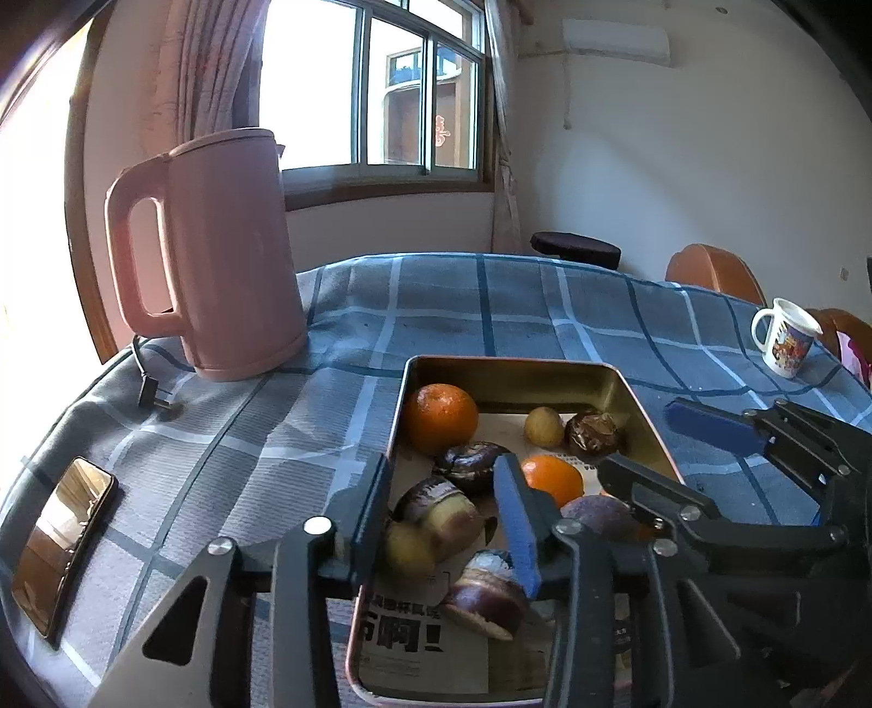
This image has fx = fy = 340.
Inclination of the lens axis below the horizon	30 degrees
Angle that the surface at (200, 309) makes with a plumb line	4 degrees
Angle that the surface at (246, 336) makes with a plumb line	11 degrees
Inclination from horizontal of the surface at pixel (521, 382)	88 degrees
